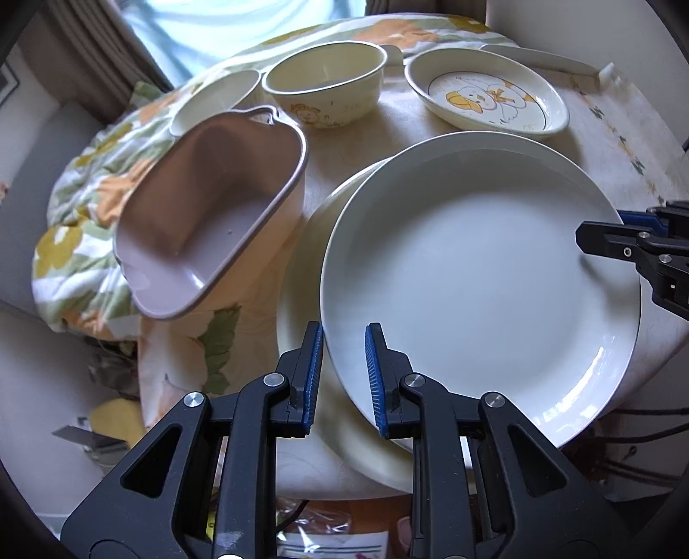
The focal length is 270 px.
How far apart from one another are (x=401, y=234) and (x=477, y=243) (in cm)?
4.5

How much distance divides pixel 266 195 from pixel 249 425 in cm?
17.9

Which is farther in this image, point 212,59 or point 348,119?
point 212,59

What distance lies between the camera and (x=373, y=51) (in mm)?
188

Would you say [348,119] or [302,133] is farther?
[348,119]

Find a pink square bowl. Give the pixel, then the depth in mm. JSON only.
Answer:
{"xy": [211, 215], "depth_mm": 209}

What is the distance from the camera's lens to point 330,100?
175 millimetres

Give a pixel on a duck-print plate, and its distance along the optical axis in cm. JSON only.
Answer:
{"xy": [487, 97], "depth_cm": 20.8}

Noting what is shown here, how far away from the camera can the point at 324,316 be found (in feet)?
0.38

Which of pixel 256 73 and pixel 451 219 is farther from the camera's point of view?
pixel 256 73

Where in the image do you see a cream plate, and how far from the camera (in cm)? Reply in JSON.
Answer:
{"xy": [302, 310], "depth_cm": 12.9}

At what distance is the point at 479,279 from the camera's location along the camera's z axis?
0.434ft

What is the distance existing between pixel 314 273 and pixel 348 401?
66mm

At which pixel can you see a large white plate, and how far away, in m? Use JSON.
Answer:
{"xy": [478, 275], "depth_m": 0.133}

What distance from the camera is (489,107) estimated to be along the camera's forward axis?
0.661ft

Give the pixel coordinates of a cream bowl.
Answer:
(327, 82)

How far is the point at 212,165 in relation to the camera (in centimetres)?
20.0

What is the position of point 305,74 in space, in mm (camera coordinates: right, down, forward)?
(-40, -193, 216)

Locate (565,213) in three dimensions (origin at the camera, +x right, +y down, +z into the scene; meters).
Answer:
(0.133, -0.032, 0.117)

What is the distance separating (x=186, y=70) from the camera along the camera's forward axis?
0.93m

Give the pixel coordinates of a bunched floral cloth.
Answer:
(86, 207)

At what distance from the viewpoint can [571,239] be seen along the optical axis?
0.376 feet

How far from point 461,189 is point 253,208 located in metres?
0.15
